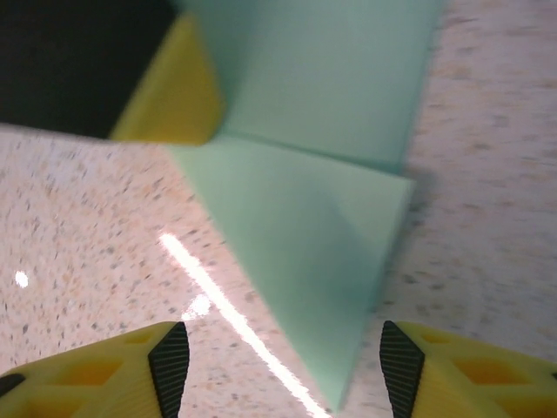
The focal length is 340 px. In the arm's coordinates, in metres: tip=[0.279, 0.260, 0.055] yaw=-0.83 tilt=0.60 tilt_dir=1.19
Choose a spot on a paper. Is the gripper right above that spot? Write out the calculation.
Paper: pixel (305, 235)
Going straight down, the gripper lands at: (317, 306)
Offset right in the picture: about -0.005 m
Offset up in the picture: about 0.029 m
Picture right, in the arm's axes = (cos(yaw), sin(yaw)) = (cos(-0.83), sin(-0.83)) = (0.675, -0.738)
Picture up, in the arm's axes = (-sin(yaw), cos(yaw)) = (0.738, 0.675)
Move = offset right * picture right + offset up * picture up = -0.005 * (0.675, -0.738) + 0.029 * (0.738, 0.675) = (0.018, 0.023) m
Target = tip + move = (0.279, 0.260) + (0.018, 0.023) = (0.297, 0.283) m
Length of the move = sqrt(0.018^2 + 0.023^2) = 0.029 m
Lined up (within 0.02 m)? 0.029 >= 0.02, so no
